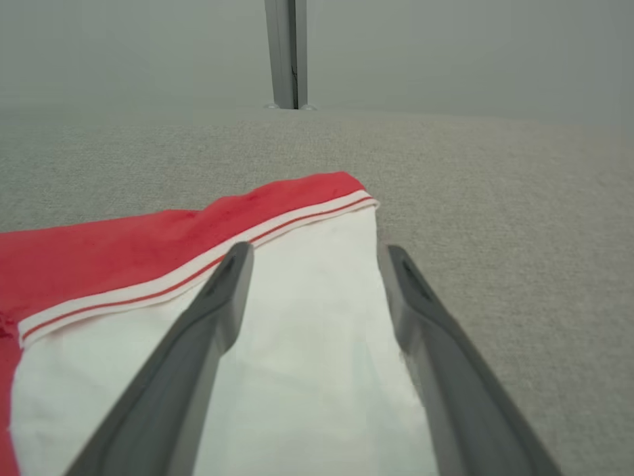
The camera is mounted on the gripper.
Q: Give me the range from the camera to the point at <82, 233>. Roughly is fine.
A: The camera is 19 centimetres from the point at <82, 233>.
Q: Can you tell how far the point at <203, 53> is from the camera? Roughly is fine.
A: Somewhere near 57 centimetres.
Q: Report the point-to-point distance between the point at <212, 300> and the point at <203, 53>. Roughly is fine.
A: Somewhere around 61 centimetres.
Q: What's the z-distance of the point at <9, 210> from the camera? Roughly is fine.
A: I'd say 21 centimetres.
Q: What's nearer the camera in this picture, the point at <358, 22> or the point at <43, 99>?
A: Going with the point at <358, 22>.
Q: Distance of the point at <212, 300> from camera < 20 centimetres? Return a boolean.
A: true
